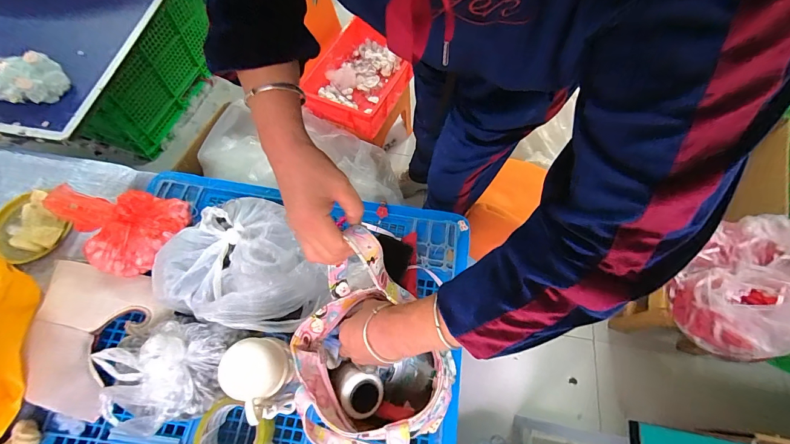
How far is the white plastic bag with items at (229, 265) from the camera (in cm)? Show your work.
Edge pixels: (151, 269), (327, 269)
Real size ≈ 28.5 cm
Apparent size = 327 − 151 = 176 px
Focal length ≈ 360 px
Distance = focal length × real size ÷ apparent size = 360 × 28.5 ÷ 176 = 58.3 cm
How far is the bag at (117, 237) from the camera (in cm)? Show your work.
Edge pixels: (43, 203), (191, 215)
Real size ≈ 26.1 cm
Apparent size = √((191 − 43)² + (215 − 203)²) = 148 px
Distance = focal length × real size ÷ apparent size = 360 × 26.1 ÷ 148 = 63.5 cm
